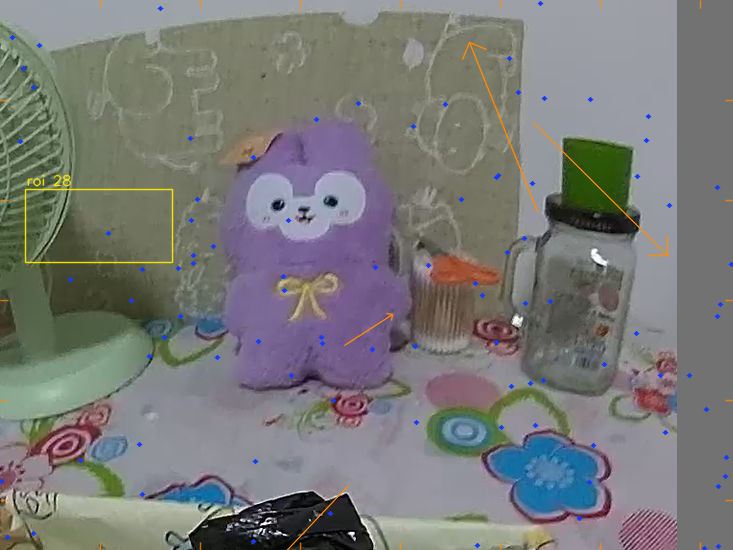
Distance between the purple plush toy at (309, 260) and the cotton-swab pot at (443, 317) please The distance is about 12.4 cm.
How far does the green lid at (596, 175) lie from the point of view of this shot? I'd say 37.8 cm.
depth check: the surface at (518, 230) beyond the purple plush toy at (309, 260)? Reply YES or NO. YES
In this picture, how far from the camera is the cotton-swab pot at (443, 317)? That's 47.4 cm.
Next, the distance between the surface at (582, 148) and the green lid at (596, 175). It's about 2.1 cm.
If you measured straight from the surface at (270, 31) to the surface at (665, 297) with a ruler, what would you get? Approximately 44.5 cm.
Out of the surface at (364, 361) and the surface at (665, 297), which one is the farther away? The more distant is the surface at (665, 297).
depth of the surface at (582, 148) Around 38.0 cm.
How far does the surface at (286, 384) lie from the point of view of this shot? It's about 42.9 cm away.
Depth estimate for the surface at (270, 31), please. About 48.4 cm from the camera.
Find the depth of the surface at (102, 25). The surface at (102, 25) sits about 48.1 cm away.
